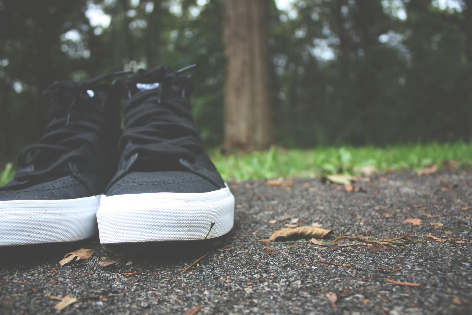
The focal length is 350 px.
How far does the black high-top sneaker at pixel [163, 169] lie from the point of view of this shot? The camera is 30.8 centimetres from the black high-top sneaker at pixel [163, 169].
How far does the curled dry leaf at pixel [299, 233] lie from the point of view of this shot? The camera is 29.4 centimetres from the curled dry leaf at pixel [299, 233].
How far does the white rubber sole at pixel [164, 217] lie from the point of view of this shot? The camera is 24.2 centimetres from the white rubber sole at pixel [164, 217].
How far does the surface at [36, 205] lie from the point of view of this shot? The camera is 25.0 centimetres from the surface at [36, 205].
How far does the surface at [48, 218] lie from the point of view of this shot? The camera is 25.1 centimetres from the surface at [48, 218].
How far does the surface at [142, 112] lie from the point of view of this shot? The camera is 33.8 centimetres from the surface at [142, 112].
